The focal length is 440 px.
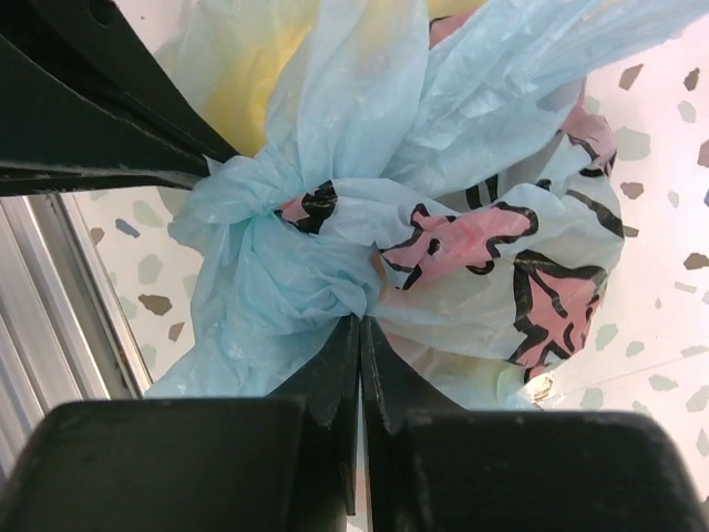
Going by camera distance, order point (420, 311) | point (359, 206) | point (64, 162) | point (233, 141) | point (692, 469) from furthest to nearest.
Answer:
point (692, 469), point (233, 141), point (420, 311), point (359, 206), point (64, 162)

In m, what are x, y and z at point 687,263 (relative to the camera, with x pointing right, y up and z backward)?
(0.163, 0.005, -0.216)

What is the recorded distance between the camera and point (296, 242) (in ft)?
0.389

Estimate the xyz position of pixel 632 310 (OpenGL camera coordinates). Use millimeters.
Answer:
(138, -20, -222)

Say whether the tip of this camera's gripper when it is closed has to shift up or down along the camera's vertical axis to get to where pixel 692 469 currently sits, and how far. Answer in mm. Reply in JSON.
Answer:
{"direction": "down", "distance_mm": 87}

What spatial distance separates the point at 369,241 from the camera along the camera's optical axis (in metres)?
0.115

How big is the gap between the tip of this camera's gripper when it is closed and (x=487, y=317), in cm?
4.3

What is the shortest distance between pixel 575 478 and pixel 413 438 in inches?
0.45

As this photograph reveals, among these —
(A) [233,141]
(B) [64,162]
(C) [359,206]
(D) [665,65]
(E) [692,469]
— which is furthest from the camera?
(E) [692,469]

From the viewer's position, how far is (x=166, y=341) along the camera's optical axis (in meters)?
0.254

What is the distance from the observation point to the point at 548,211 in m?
0.126

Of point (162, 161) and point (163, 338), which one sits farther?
point (163, 338)

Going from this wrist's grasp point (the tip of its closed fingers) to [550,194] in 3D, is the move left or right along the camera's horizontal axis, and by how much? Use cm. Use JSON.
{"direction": "right", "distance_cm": 5.7}

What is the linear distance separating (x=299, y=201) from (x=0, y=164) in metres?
0.061

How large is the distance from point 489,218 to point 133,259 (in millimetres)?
210

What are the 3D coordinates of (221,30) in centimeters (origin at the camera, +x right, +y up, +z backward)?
(-4.9, 8.4, -15.0)

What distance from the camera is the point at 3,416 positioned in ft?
0.884

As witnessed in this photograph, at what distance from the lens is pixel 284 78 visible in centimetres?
12.4

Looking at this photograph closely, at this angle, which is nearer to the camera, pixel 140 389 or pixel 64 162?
pixel 64 162

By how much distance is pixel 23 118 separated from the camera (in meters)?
0.078

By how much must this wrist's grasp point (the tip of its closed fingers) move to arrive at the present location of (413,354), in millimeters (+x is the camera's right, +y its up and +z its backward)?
(20, -12, -10)

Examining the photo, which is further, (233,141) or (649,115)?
(649,115)

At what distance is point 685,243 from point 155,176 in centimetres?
24.0

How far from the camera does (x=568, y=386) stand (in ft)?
0.757

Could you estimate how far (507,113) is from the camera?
0.129m

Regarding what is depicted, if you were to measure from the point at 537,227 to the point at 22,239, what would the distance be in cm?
28.3
